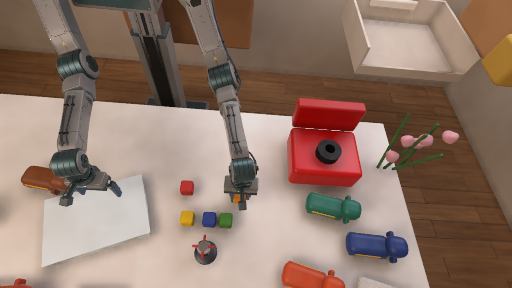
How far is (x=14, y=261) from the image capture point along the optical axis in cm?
87.2

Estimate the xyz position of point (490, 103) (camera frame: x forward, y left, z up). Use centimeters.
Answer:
(207.6, -184.2, 31.8)

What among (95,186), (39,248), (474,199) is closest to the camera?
(95,186)

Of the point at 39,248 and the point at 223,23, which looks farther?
the point at 223,23

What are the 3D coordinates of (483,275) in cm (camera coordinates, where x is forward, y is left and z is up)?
(166.8, -143.6, -83.0)

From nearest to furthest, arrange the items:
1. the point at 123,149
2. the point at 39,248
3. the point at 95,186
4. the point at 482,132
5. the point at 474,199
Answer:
the point at 95,186
the point at 39,248
the point at 123,149
the point at 474,199
the point at 482,132

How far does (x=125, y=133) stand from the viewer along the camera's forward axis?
3.840 feet

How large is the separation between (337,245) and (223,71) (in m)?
0.76

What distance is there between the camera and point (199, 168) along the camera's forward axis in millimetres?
1109

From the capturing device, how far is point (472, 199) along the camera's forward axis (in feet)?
6.40

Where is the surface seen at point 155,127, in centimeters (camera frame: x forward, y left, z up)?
(120.1, 45.7, 7.5)

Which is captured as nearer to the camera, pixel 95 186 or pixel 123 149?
pixel 95 186

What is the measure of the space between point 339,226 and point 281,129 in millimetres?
495

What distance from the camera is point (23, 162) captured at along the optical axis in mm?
1059

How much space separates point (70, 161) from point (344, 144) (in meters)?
0.94

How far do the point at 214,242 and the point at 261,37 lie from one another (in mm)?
1759

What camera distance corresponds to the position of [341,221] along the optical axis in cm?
103.7

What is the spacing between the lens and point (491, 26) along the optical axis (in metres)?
1.20

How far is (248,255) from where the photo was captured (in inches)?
37.08

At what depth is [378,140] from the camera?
126.7cm

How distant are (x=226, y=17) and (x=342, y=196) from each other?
41.11 inches

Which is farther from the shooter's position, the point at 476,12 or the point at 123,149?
the point at 476,12

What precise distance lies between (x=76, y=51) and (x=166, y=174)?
0.53 meters
